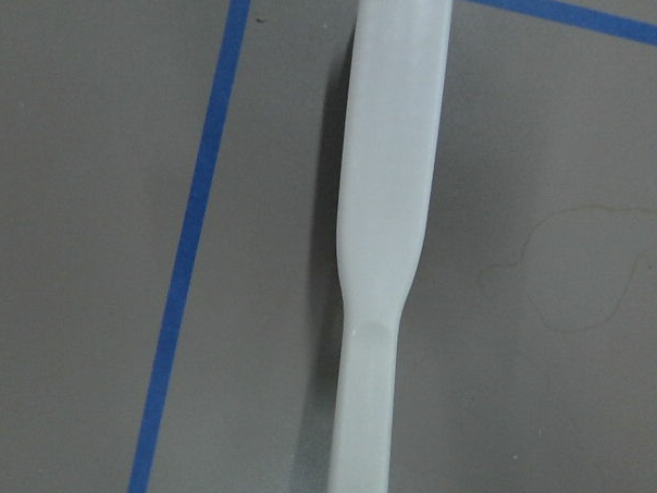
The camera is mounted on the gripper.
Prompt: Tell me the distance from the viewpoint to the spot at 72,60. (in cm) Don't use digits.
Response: twenty-five centimetres

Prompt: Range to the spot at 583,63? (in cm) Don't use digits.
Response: twenty-six centimetres

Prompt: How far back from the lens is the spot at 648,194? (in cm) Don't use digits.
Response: twenty-six centimetres

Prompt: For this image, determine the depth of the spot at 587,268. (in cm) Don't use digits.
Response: twenty-seven centimetres

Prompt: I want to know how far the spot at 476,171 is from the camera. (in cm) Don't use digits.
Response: twenty-six centimetres

